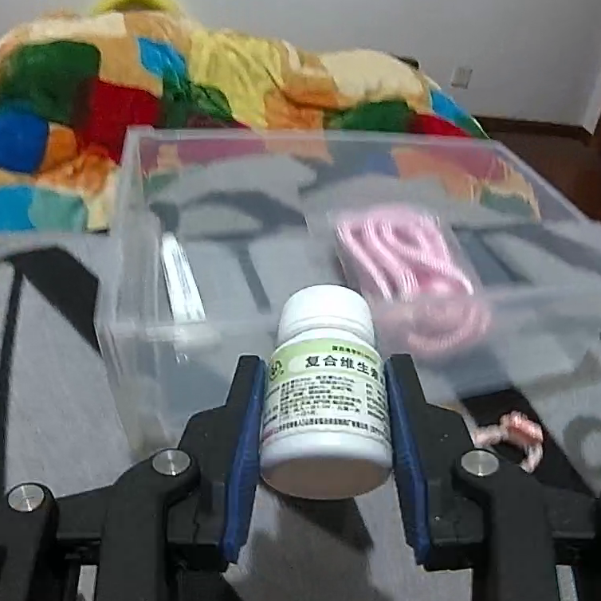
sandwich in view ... no
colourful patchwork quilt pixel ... (73,108)
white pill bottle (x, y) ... (326,402)
